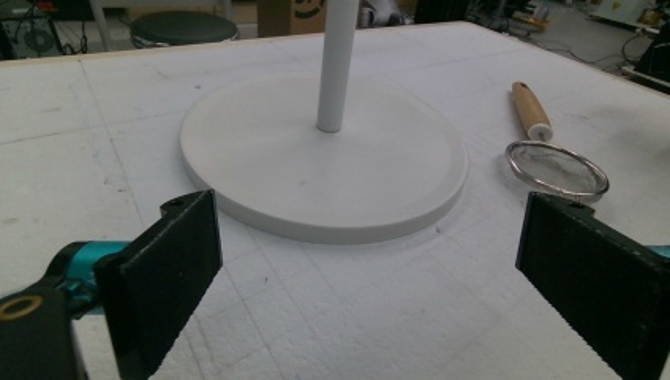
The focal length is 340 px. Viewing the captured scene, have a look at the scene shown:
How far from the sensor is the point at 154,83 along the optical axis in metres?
0.310

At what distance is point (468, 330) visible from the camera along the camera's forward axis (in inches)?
6.33

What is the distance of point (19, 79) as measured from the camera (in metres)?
0.285

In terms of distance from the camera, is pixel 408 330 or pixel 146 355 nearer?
pixel 146 355

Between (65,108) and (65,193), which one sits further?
(65,108)

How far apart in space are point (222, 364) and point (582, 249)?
0.130 meters

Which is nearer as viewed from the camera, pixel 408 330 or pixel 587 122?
pixel 408 330

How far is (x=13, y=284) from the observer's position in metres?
0.151

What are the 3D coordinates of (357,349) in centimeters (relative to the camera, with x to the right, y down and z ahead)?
(1.0, 6.9, 14.8)

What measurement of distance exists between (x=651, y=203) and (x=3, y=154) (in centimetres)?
44.8

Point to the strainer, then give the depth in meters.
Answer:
(557,168), 0.277 meters

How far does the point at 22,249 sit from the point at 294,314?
0.136m

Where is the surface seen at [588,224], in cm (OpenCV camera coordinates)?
(5.4, 0.7, 7.3)

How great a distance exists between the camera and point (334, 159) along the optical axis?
23.3 centimetres

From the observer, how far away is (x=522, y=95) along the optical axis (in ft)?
1.132

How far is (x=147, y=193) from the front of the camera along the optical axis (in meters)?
0.203

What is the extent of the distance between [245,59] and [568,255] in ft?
1.204

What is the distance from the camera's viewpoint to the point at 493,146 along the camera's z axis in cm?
29.3
